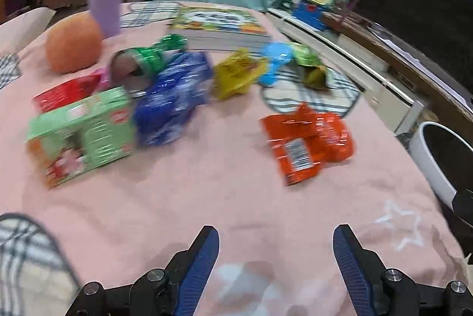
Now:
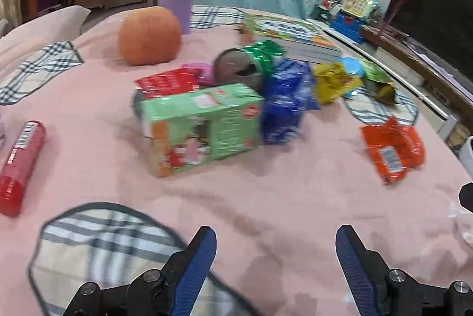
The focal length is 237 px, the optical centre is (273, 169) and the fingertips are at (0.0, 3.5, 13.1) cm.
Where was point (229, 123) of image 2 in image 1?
[100, 131]
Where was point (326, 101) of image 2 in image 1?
[230, 92]
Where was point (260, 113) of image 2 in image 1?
[132, 116]
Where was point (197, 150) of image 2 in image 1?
[76, 160]
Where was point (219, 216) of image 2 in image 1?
[92, 225]
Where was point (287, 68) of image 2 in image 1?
[180, 62]
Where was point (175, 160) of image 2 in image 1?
[57, 172]
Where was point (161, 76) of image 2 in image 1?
[54, 90]
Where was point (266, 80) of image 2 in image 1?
[154, 79]
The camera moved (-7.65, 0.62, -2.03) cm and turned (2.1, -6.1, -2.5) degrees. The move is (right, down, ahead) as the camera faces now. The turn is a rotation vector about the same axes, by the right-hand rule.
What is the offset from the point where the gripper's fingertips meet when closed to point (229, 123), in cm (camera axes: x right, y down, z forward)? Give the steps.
Match in image 1: (100, 131)
Lens distortion: too large to triangulate
Estimated depth ≈ 17.1 cm
Right of the camera = (x − centre x) × depth / focal length = (229 − 273) × 17.1 / 237 = -3.2 cm
Down from the camera = (y − centre y) × depth / focal length = (123 − 169) × 17.1 / 237 = -3.3 cm
Offset = (right, down, depth) − fingertips = (-3.2, -3.3, 17.1) − (0.0, 3.5, 13.1) = (-3.2, -6.8, 4.0) cm
If I closed now, would that point be between the fingertips? no
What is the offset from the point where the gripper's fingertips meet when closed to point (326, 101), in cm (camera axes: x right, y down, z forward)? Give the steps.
Match in image 1: (230, 92)
Lens distortion: small
Corrected for the turn = (230, 92) rotated by (-2.1, 6.1, 2.5) degrees = (259, 101)
Shift in x = 259 − 326 = -67 px
Pixels from centre = 259 − 273 = -14 px
Depth = (focal length × move right − pixels from centre × move ahead) / shift = (237 × (-7.65) − (-14) × (-2.03)) / (-67) = (-1813.05 − 28.42) / (-67) = -1841.47 / (-67) = 27.5 cm
Right of the camera ≈ 6.4 cm
Down from the camera ≈ -8.2 cm
Offset = (right, down, depth) − fingertips = (6.4, -8.2, 27.5) − (0.0, 3.5, 13.1) = (6.4, -11.7, 14.4) cm
If I closed now, would that point be between the fingertips? no
